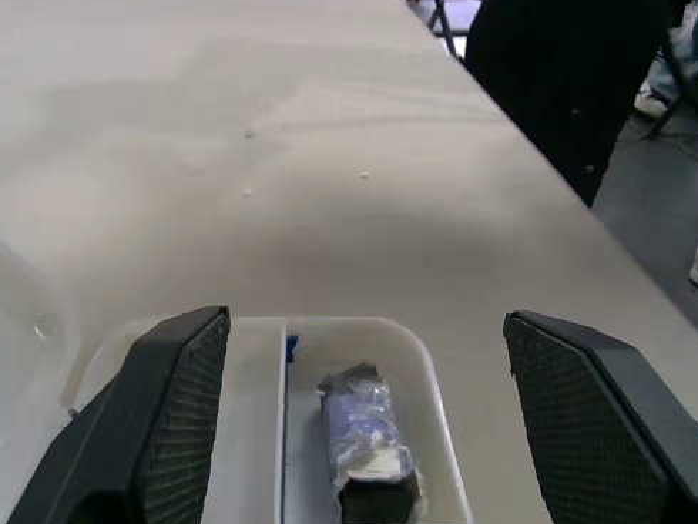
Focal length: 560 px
I want to know how far the spot at (603, 64) is from the camera. Round it. Answer: Approx. 0.84 m
What is the depth value of the spot at (180, 509)? Round it. Answer: Approx. 0.07 m
Is the spot at (677, 342) more distant from the camera than 0.4 m? True or false? Answer: False
Do you think the spot at (185, 476) or the spot at (345, 321) is closer to the camera? Answer: The spot at (185, 476)
For this image, determine the depth of the spot at (438, 126). Round it. Answer: Approx. 0.34 m
